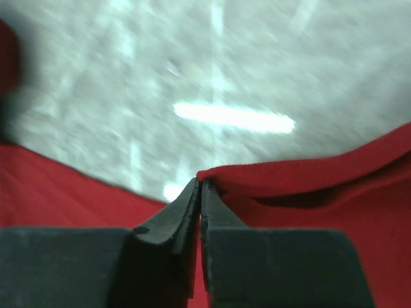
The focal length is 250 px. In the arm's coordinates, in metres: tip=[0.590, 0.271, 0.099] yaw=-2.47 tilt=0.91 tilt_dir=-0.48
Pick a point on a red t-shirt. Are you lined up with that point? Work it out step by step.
Red t-shirt: at (308, 176)
Where the gripper would land if it went straight down: (245, 169)
Gap right in the picture: about 0.053 m
Gap up in the picture: about 0.001 m
Picture right, in the arm's axes = (cos(yaw), sin(yaw)) = (cos(-2.47), sin(-2.47)) = (-0.783, -0.622)
Picture up, in the arm's axes = (-sin(yaw), cos(yaw)) = (0.622, -0.783)
Move = gap right * picture right + gap up * picture up = 0.053 * (-0.783, -0.622) + 0.001 * (0.622, -0.783) = (-0.041, -0.034) m
New position = tip + move = (0.590, 0.271) + (-0.041, -0.034) = (0.549, 0.237) m
Distance to move = sqrt((-0.041)^2 + (-0.034)^2) = 0.053 m
Lined up (within 0.02 m)? 0.053 >= 0.02, so no
